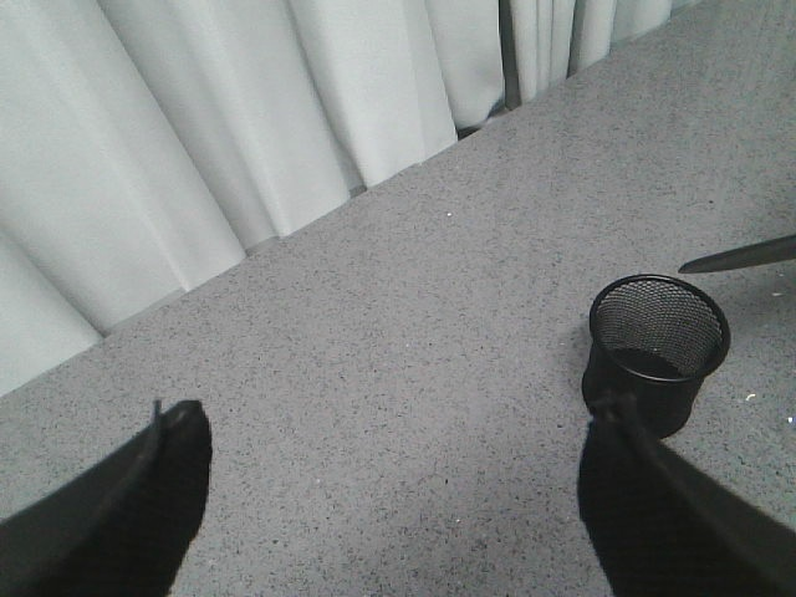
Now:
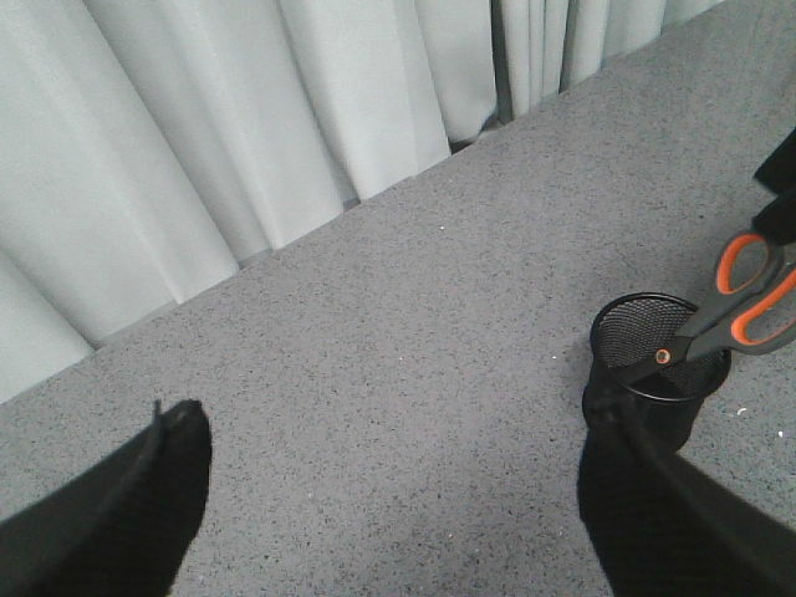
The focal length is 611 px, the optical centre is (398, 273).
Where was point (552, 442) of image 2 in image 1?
[560, 428]
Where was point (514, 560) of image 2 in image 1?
[521, 545]
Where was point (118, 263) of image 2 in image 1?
[126, 251]
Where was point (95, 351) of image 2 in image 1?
[103, 339]
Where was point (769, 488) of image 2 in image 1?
[777, 473]
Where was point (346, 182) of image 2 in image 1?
[352, 169]
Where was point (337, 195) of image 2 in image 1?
[344, 183]
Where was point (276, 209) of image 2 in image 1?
[283, 197]
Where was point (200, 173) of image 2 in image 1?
[206, 161]
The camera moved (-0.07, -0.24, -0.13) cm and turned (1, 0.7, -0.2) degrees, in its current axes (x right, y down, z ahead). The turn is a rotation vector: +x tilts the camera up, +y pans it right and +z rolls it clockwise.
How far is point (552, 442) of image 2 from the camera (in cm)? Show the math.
Match in image 1: (560, 428)
Lens distortion: small
With the camera's turn undone = (560, 428) rotated by (-1, -0.7, 0.2) degrees = (552, 439)
Disparity in y = 439 − 442 = -3 px, too small to triangulate
Depth ≈ 48.3 cm
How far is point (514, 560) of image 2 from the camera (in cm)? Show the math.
Match in image 1: (521, 545)
Lens distortion: small
With the camera's turn undone = (521, 545) rotated by (-1, -0.7, 0.2) degrees = (513, 558)
Disparity in y = 558 − 560 = -2 px, too small to triangulate
Depth ≈ 43.2 cm
